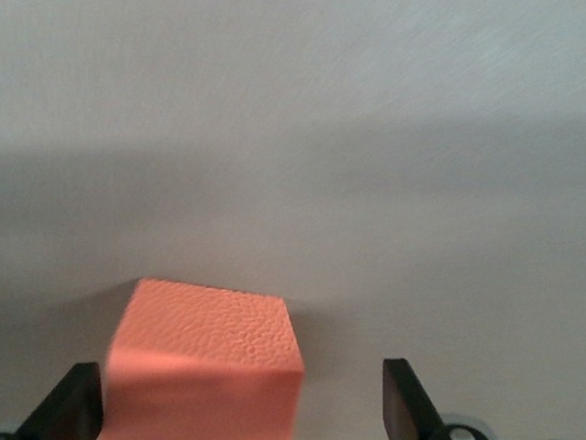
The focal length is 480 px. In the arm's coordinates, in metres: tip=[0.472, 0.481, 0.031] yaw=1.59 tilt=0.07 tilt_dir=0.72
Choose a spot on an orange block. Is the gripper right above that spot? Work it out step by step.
Orange block: at (207, 381)
Going straight down, the gripper lands at: (244, 366)
Error right in the image ≈ -0.011 m
Error up in the image ≈ 0.004 m
Image right, in the arm's axes = (cos(yaw), sin(yaw)) = (cos(1.59), sin(1.59)) = (-0.019, 1.000)
Image up, in the arm's axes = (-sin(yaw), cos(yaw)) = (-1.000, -0.019)
Move = error right × image right + error up × image up = -0.011 × (-0.019, 1.000) + 0.004 × (-1.000, -0.019) = (-0.004, -0.011) m
Goal = tip + move = (0.472, 0.481) + (-0.004, -0.011) = (0.468, 0.470) m
Distance to move = √((-0.004)² + (-0.011)²) = 0.012 m
Lined up (within 0.02 m)? 0.012 < 0.02, so yes
